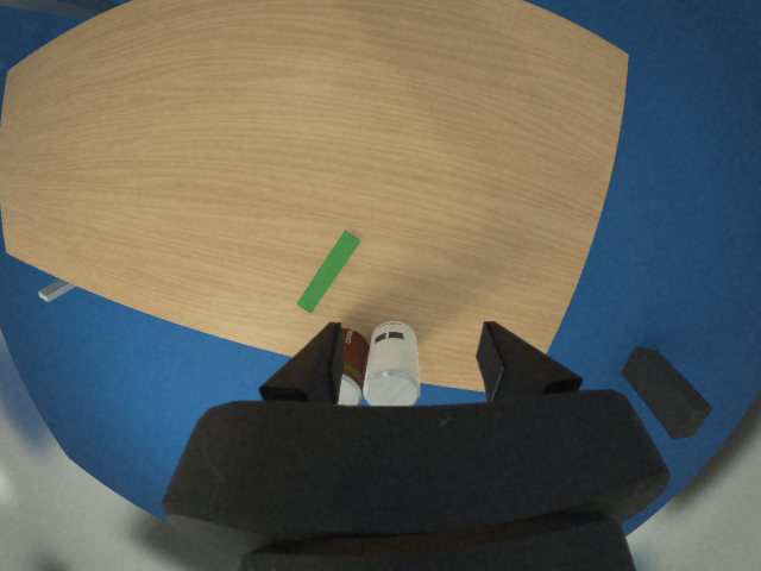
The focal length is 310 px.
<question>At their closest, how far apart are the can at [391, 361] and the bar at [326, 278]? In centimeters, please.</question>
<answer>Around 8.8 centimetres.</answer>
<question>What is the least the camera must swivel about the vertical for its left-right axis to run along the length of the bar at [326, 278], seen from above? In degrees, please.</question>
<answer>Around 55°.</answer>
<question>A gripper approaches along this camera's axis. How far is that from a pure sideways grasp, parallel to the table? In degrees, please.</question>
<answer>Around 68°.</answer>
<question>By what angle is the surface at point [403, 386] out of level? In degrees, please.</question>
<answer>Around 1°.</answer>
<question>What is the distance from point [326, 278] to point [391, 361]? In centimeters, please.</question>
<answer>Around 14.7 centimetres.</answer>
